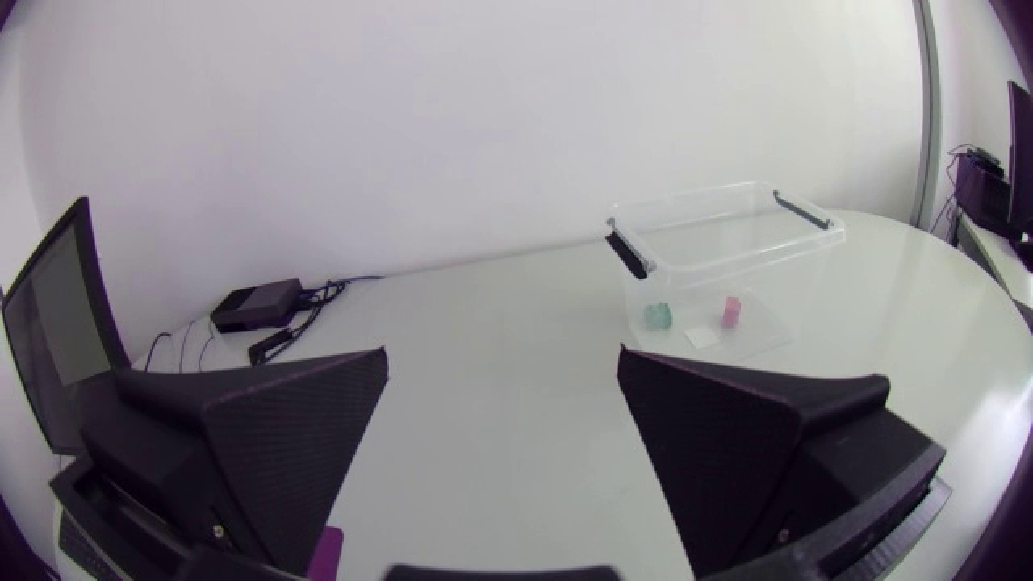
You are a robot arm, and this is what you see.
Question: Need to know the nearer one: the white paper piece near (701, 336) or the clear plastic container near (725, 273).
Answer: The clear plastic container is the nearer one.

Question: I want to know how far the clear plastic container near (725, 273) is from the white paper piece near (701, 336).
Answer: Approximately 10.4 cm.

